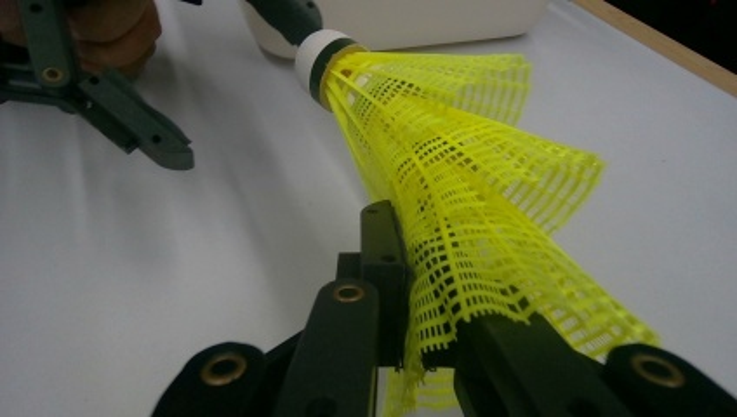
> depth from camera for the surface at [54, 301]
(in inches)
The camera is 5.6 in from the surface at [54, 301].
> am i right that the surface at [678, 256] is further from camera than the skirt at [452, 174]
yes
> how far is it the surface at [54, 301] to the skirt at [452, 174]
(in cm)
Estimated: 15.6 cm.
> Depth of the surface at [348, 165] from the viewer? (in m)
Roughly 0.205 m.
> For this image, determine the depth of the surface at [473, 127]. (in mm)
Looks like 100 mm.
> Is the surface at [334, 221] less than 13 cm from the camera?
no
